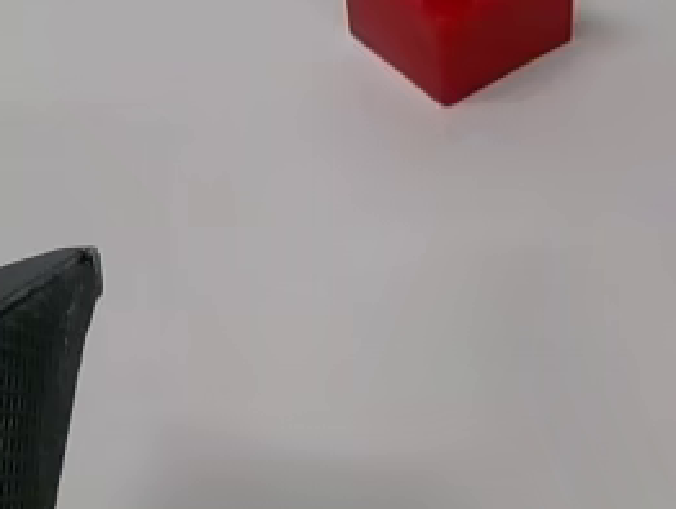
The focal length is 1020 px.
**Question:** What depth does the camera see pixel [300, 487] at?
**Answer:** 4.8 in

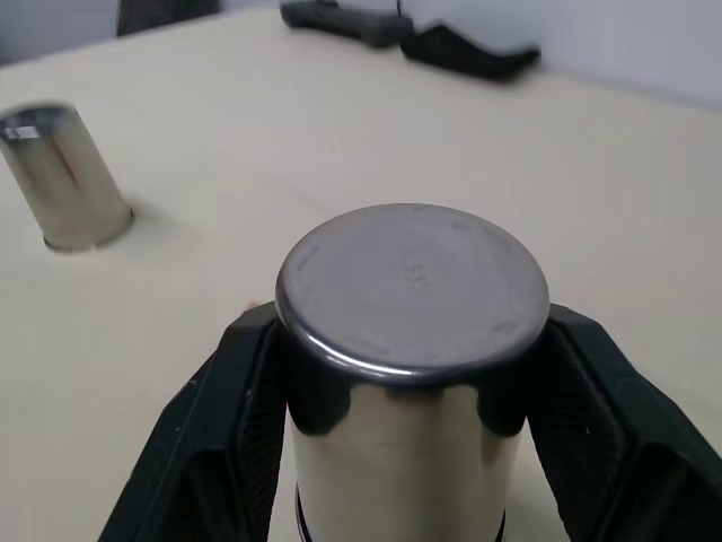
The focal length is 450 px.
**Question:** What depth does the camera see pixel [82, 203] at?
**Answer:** 10.8 in

